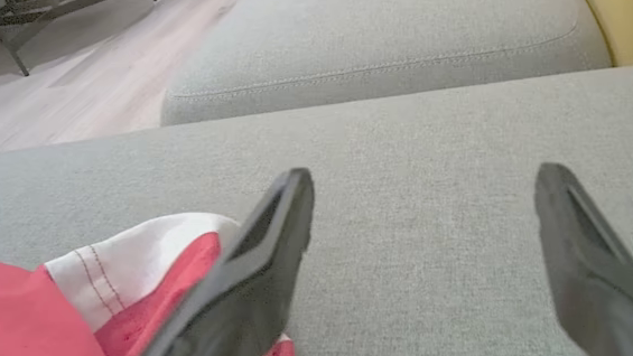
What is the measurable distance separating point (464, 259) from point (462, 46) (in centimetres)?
37.7

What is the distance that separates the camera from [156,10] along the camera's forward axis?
250.7 cm

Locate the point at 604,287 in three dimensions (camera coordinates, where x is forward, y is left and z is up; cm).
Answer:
(7.3, -4.0, -1.6)

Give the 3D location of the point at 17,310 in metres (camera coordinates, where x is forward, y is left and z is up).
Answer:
(0.222, 0.106, -0.047)

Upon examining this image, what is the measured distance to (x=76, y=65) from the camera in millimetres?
2119

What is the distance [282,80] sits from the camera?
663 millimetres

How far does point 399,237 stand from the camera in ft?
1.004

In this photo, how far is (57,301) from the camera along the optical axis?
22.3 cm

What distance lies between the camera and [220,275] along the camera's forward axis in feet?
0.289

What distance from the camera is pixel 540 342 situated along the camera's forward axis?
231 millimetres

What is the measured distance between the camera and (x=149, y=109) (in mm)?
1596

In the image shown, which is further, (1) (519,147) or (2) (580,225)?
(1) (519,147)

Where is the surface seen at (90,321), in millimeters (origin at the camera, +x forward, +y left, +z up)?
(236, 86, -55)

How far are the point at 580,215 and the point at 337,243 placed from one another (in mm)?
237

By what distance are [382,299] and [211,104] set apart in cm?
47.0

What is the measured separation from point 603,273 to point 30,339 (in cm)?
19.8

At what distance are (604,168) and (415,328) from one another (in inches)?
5.88

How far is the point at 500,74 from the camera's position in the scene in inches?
22.83

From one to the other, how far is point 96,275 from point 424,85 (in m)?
0.445
